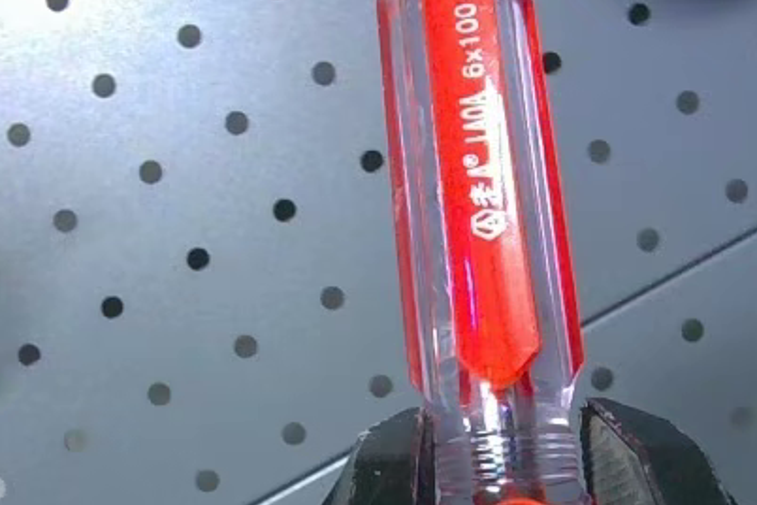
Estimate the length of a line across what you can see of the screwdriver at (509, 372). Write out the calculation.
Real size ≈ 2.3 cm
Edge pixels: (416, 384), (579, 364)
Apparent size = √((579 - 416)² + (384 - 364)²) = 164 px
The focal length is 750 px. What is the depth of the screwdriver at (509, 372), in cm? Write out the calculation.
Distance = focal length × real size / apparent size = 750 × 2.3 / 164 = 10.5 cm
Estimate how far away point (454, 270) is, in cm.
10.2
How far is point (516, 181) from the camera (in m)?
0.104
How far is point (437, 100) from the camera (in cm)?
10.6
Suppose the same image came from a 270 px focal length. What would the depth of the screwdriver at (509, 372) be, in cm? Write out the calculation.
Distance = focal length × real size / apparent size = 270 × 2.3 / 164 = 3.8 cm
